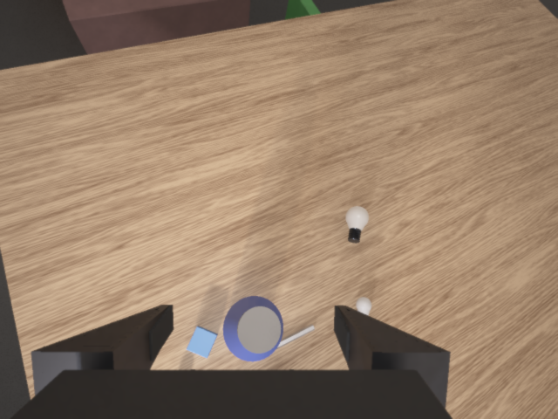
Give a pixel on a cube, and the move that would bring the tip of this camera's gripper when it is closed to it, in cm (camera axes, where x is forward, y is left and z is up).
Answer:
[202,341], offset (14.8, 6.9, -8.4)

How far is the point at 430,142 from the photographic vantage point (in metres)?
0.499

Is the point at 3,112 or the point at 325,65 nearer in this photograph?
the point at 3,112

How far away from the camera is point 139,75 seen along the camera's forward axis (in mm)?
447

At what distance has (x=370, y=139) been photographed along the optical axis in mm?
479

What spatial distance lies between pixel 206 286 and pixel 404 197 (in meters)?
0.329

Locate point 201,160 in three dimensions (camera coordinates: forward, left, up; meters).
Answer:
(0.411, 0.114, 0.073)

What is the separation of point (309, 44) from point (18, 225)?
0.542 m

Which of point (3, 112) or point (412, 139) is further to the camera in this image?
point (412, 139)

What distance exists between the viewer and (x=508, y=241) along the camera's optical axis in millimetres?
450

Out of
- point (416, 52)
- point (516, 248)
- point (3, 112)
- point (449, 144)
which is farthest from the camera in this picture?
point (416, 52)

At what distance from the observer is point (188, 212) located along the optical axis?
0.379 meters

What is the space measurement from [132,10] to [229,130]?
938 millimetres

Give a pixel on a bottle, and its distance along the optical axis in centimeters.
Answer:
[253, 328], 19.2 centimeters

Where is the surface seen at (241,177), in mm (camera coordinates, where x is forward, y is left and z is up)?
(412, 55, 47)

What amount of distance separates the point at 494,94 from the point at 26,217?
2.729ft

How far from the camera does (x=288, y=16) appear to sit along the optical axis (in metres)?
1.529

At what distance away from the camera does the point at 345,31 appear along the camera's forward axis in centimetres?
57.1

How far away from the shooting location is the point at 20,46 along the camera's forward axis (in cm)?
128.2

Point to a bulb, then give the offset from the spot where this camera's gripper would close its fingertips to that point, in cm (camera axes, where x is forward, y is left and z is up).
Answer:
(364, 305), offset (19.8, -12.2, -6.1)
